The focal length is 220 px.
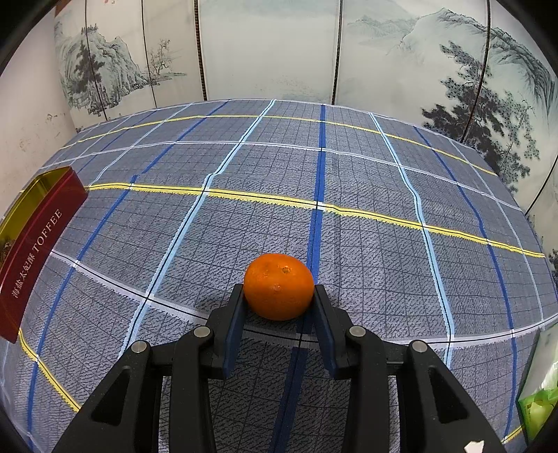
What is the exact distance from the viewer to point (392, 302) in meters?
0.12

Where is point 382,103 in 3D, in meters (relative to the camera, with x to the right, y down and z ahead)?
(0.359, -0.451, 0.561)

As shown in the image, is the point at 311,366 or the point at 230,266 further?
the point at 230,266

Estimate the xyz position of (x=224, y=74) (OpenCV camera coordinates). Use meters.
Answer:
(-0.194, -0.601, 0.611)

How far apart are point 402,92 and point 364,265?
0.70 m

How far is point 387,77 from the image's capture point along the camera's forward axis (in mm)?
483

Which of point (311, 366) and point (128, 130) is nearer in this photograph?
point (311, 366)

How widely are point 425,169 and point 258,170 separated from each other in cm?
22.5

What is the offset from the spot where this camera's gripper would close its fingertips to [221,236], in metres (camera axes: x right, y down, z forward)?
(-0.043, -0.036, 0.028)

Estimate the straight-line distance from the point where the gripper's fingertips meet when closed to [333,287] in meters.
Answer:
0.04

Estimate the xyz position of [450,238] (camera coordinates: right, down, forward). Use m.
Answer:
(0.166, 0.002, 0.156)

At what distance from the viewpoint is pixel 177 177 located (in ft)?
0.68

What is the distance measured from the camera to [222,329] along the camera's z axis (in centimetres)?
7.8

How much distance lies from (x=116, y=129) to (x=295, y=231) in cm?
53.8

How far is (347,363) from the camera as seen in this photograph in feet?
0.21

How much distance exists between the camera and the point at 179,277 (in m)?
0.14

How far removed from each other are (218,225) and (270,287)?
0.09 meters

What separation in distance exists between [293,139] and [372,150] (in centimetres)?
10.8

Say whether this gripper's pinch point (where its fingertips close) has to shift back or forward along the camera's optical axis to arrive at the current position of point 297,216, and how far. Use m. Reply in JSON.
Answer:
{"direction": "forward", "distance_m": 0.040}

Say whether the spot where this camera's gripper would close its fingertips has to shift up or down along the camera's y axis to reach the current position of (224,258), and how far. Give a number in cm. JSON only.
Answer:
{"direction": "up", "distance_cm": 2.2}

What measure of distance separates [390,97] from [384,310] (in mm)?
728

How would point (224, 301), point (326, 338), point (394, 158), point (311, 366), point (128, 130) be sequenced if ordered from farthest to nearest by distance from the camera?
1. point (128, 130)
2. point (394, 158)
3. point (224, 301)
4. point (311, 366)
5. point (326, 338)

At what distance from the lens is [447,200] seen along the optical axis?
0.19 meters

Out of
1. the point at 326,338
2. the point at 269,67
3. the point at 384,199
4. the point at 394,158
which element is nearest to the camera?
the point at 326,338

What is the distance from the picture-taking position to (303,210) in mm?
174

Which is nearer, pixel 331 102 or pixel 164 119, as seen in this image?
pixel 164 119

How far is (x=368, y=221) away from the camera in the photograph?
0.17 meters
